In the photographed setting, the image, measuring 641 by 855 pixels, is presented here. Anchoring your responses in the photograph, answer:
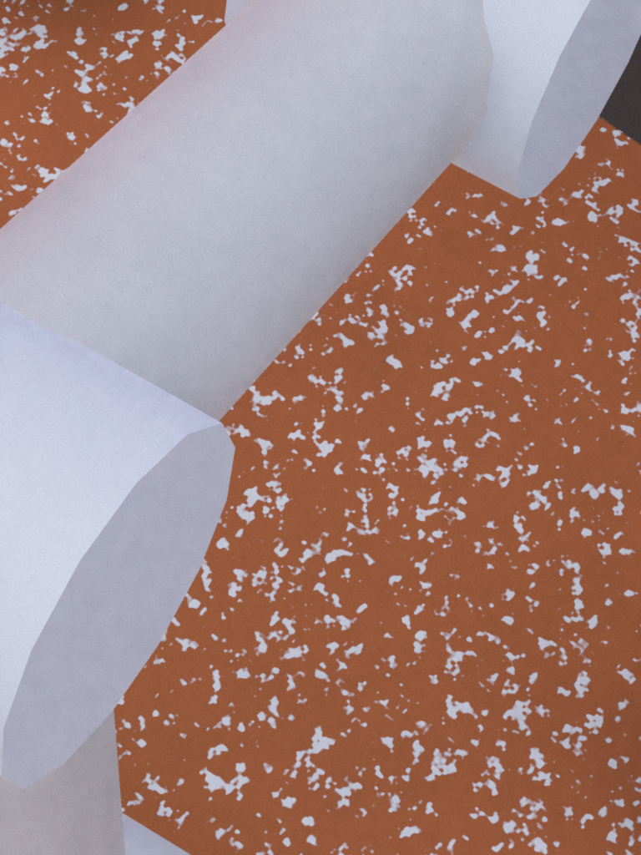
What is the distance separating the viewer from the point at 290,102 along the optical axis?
2.181ft

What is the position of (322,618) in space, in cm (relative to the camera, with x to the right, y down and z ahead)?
(0.1, 8.0, 102.8)

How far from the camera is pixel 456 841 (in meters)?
0.984

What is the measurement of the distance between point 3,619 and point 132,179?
5.66 inches

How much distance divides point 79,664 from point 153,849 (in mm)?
284

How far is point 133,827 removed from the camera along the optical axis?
0.852m

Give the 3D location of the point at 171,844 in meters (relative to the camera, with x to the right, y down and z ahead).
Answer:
(-0.052, 0.146, 0.853)

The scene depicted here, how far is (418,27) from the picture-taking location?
70.7 cm

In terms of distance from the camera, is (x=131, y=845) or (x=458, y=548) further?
(x=458, y=548)

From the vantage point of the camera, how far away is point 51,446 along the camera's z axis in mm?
546

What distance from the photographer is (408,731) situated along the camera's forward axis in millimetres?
1005

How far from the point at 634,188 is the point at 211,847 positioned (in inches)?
14.46

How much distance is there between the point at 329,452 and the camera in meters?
1.064

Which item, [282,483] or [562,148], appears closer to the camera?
[562,148]

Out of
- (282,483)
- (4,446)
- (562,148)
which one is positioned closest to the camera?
(4,446)

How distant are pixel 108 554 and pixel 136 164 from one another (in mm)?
129

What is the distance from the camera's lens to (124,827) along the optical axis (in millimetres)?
849

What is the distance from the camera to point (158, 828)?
985 mm

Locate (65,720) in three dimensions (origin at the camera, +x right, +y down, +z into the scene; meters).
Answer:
(-0.061, 0.070, 0.586)

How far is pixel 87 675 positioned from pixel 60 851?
0.504 feet

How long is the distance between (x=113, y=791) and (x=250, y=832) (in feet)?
0.811

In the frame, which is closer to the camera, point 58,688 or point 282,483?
point 58,688

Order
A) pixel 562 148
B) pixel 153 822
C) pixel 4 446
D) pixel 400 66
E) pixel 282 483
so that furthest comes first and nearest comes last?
pixel 282 483 > pixel 153 822 > pixel 562 148 > pixel 400 66 > pixel 4 446
